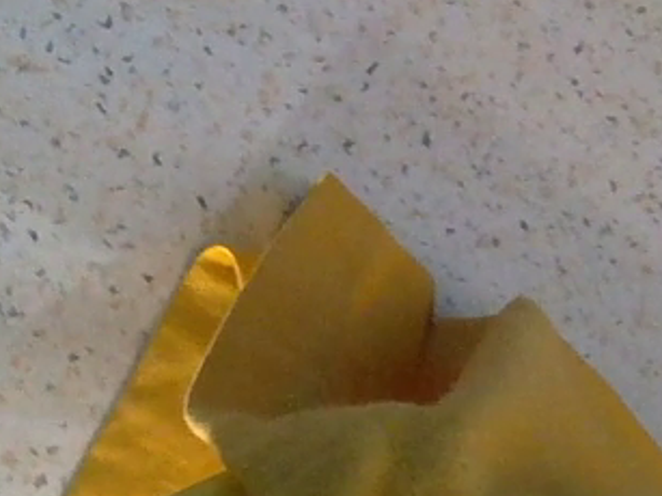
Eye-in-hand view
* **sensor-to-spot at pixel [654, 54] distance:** 301 mm
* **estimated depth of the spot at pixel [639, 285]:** 291 mm
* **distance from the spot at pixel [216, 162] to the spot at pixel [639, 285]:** 161 mm
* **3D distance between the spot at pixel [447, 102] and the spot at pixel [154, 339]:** 112 mm
